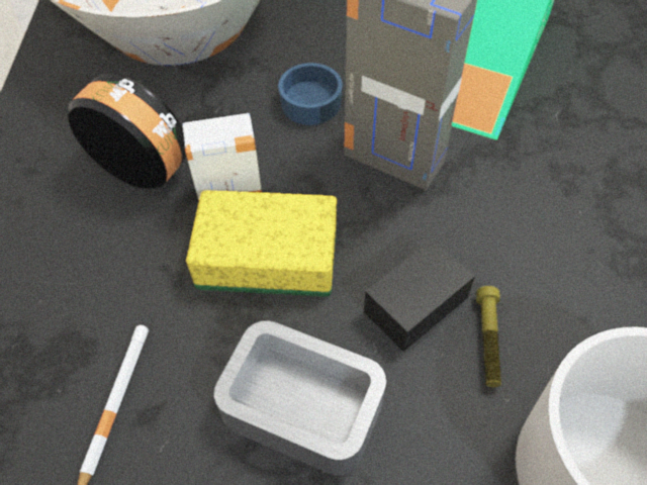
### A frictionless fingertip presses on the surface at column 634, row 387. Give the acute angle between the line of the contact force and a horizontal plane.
approx. 2 deg

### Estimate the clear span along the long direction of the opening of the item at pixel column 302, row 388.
approx. 7.4 centimetres

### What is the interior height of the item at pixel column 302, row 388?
approx. 2.4 centimetres

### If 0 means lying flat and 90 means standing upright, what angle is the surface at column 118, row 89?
approx. 4 deg

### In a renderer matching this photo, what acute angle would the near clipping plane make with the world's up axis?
approx. 56 deg

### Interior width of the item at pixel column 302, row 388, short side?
approx. 4.6 centimetres

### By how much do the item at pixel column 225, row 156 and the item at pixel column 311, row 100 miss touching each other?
approx. 6.4 centimetres

